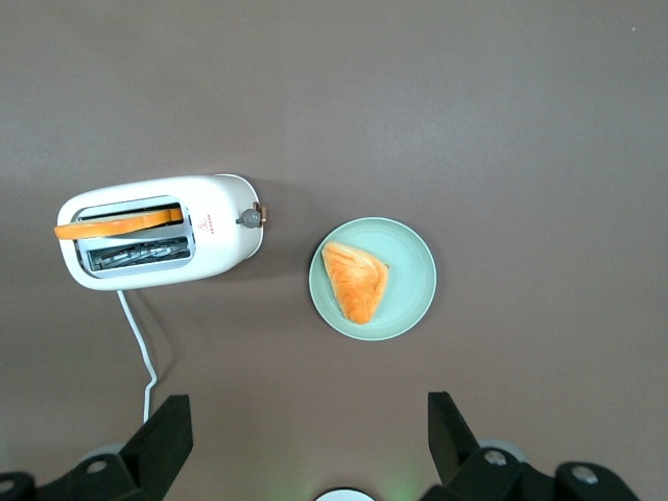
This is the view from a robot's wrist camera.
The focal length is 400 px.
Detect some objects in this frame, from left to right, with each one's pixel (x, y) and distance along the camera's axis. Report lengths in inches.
1. golden bread pastry: [125, 223], 17.0 in
2. white toaster: [135, 235], 19.4 in
3. orange bread slice: [358, 279], 23.9 in
4. light green plate: [412, 277], 25.4 in

